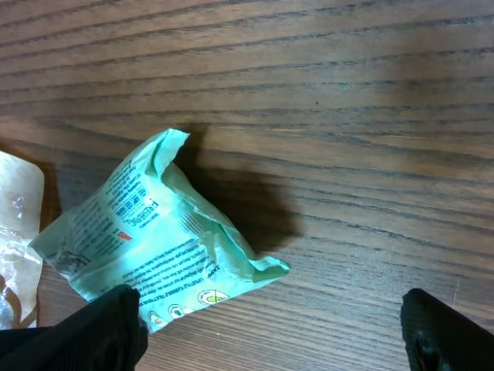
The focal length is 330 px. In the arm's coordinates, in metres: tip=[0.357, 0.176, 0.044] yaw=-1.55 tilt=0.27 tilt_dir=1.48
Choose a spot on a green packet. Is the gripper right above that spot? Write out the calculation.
Green packet: pixel (147, 238)
Going straight down, the gripper lands at: (311, 220)
Offset right in the image ≈ -0.061 m
Offset up in the image ≈ -0.004 m
Image right, in the arm's axes = (cos(yaw), sin(yaw)) = (cos(-1.55), sin(-1.55)) = (0.021, -1.000)
Image up, in the arm's axes = (-sin(yaw), cos(yaw)) = (1.000, 0.021)
Move = offset right * image right + offset up * image up = -0.061 * (0.021, -1.000) + (-0.004) * (1.000, 0.021) = (-0.005, 0.061) m
Target = tip + move = (0.357, 0.176) + (-0.005, 0.061) = (0.352, 0.237) m
Distance to move = sqrt((-0.005)^2 + 0.061^2) = 0.061 m
Lined up (within 0.02 m)? 0.061 >= 0.02, so no
